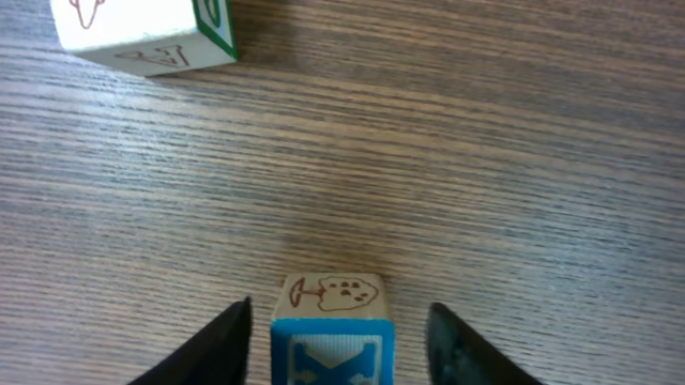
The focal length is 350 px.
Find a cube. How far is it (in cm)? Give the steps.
Pixel: (332, 325)
Opposite edges: (271, 328), (393, 328)
Span in the image = 393 - 271 = 122 px
True span ~ 2.8 cm
Depth = focal length * true span / span in the image = 350 * 2.8 / 122 = 8.0 cm
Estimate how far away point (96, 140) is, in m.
0.107
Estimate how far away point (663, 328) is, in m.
0.115
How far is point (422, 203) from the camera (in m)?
0.110
